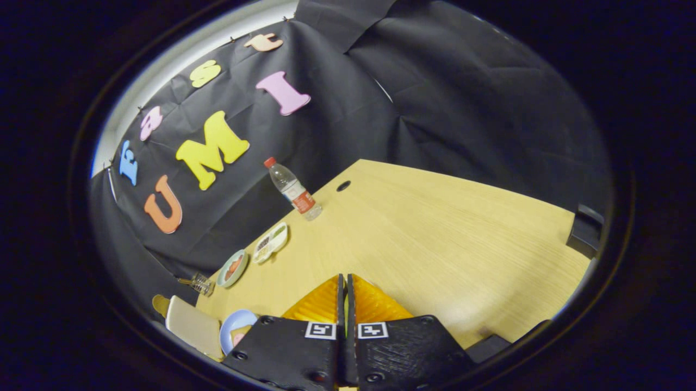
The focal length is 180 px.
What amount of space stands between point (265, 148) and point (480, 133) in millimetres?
935

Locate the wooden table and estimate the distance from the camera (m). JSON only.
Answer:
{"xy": [435, 238], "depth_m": 0.226}

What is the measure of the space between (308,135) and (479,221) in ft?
2.670

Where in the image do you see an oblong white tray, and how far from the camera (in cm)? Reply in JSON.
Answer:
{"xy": [270, 243], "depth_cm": 51.5}

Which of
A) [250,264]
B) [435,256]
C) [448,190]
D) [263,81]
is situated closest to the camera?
[435,256]

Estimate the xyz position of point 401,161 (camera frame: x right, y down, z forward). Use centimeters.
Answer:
(27.5, -23.9, 95.1)

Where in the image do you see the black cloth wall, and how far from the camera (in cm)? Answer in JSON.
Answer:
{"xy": [435, 98], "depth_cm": 53.1}

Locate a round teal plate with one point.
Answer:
(232, 268)

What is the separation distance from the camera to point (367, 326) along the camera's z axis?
0.065 meters

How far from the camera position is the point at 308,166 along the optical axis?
0.829 meters

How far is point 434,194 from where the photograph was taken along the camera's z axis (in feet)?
1.038

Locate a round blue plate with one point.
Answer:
(235, 325)

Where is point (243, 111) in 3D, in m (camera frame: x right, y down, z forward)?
(-0.551, -0.503, 0.646)

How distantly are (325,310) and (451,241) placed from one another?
7.51 inches

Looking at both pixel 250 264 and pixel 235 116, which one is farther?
pixel 235 116

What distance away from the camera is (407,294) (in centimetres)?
17.2

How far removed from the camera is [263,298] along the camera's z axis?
298 millimetres

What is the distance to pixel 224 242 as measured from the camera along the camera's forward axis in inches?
28.52

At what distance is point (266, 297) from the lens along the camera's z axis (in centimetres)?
29.8

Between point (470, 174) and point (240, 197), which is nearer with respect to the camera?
point (470, 174)

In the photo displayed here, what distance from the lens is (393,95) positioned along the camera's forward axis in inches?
27.90

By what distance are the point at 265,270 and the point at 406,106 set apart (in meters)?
0.946
